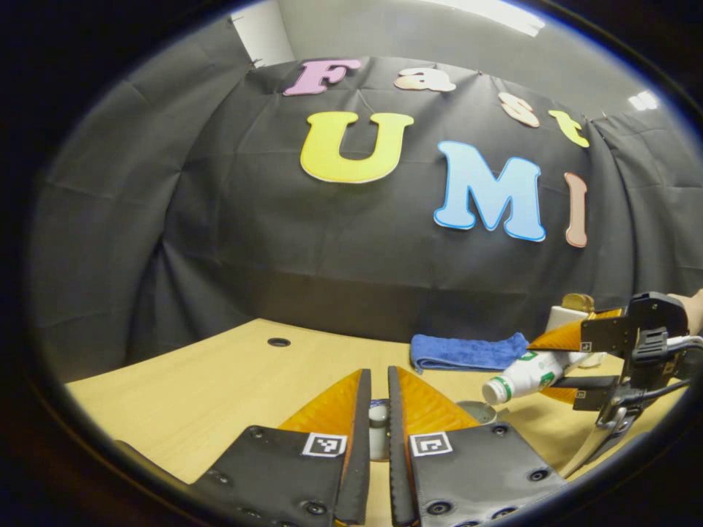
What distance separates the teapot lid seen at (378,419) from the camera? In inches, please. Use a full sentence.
The estimated depth of the teapot lid seen at (378,419) from the camera is 2.8 inches.
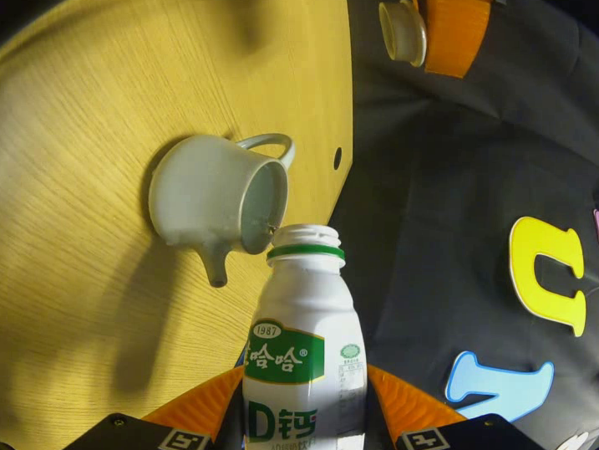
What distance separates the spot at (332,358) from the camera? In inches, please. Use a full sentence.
The estimated depth of the spot at (332,358) from the camera is 3.6 inches.
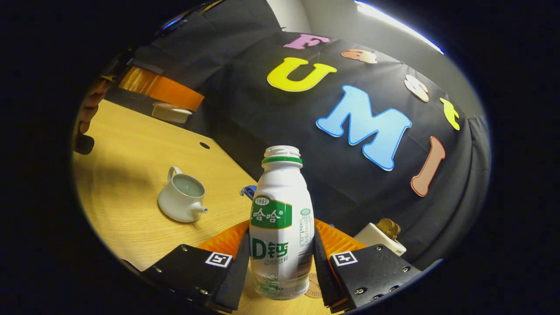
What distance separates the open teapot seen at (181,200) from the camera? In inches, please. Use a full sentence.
The estimated depth of the open teapot seen at (181,200) from the camera is 6.5 inches.
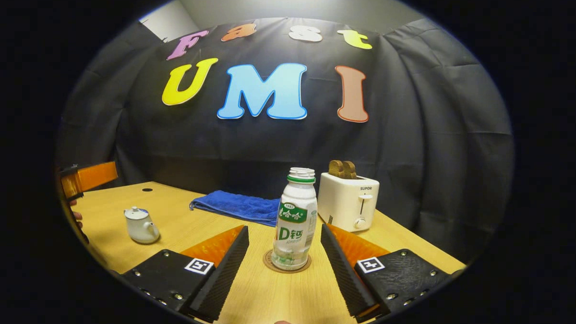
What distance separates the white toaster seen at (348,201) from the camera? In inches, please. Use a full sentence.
The estimated depth of the white toaster seen at (348,201) from the camera is 13.5 inches.
